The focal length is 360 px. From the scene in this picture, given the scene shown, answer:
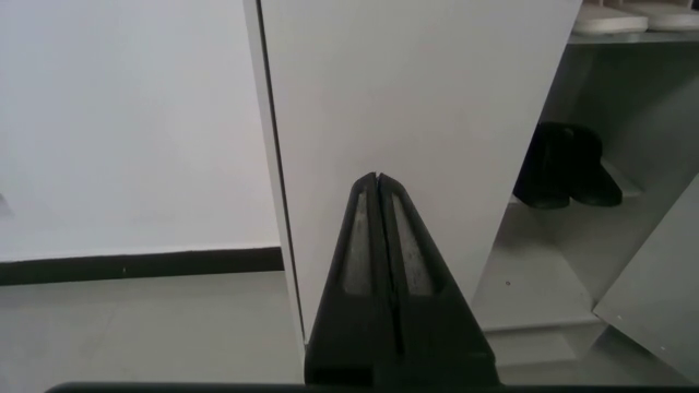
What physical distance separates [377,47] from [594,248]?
1.727 ft

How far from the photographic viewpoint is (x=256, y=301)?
0.725 m

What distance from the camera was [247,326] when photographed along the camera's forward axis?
68.9cm

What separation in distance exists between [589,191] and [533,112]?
217mm

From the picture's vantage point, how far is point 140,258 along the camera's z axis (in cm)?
72.8

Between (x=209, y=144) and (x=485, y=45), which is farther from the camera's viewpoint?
(x=209, y=144)

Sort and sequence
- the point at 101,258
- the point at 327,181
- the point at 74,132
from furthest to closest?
the point at 101,258, the point at 74,132, the point at 327,181

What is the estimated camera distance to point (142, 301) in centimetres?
72.4

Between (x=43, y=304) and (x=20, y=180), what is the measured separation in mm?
275

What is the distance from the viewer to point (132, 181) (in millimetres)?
627

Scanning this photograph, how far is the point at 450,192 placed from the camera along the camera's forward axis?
13.98 inches

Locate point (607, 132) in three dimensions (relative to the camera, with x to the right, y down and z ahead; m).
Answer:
(0.398, -0.104, 0.539)

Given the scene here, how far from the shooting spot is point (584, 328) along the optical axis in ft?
1.994

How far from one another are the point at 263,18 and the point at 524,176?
388mm

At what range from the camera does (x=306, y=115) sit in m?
0.280

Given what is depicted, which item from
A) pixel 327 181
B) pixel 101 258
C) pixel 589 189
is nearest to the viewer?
pixel 327 181

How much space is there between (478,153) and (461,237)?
112mm

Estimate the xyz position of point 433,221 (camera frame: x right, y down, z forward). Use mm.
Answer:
(90, 21, 377)

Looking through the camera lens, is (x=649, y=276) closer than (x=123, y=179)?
Yes

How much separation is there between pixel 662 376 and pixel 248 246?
2.665 feet

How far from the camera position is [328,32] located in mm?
244

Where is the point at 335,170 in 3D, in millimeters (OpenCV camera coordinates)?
(-10, -27, 318)

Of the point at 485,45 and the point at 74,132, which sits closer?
the point at 485,45
